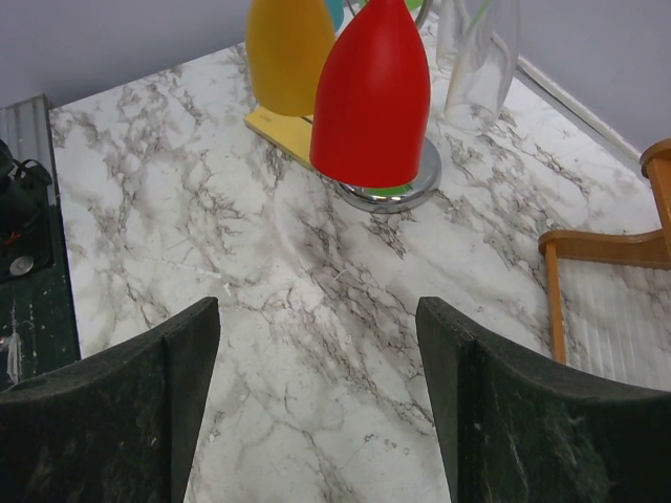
Measured from the camera, the red bowl at [372, 94] is 9.7 inches away.
The vector from the spot at [546, 428] to the red bowl at [372, 94] has a length of 8.7 inches.
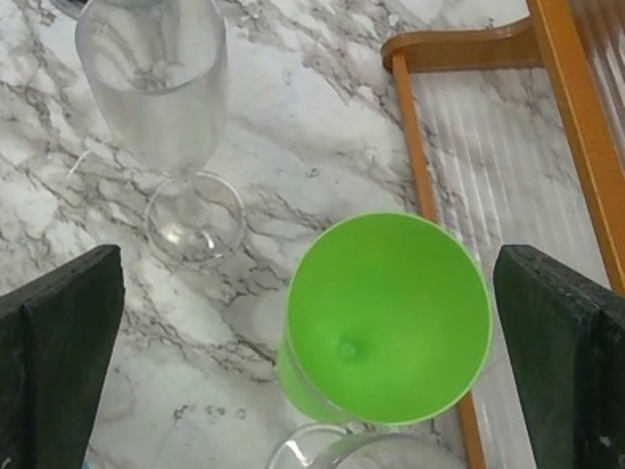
Measured from the camera, the green goblet at [387, 312] is 12.9 inches away.
The vector from the green goblet at [387, 312] to the spot at [0, 328] has a length of 9.7 inches.
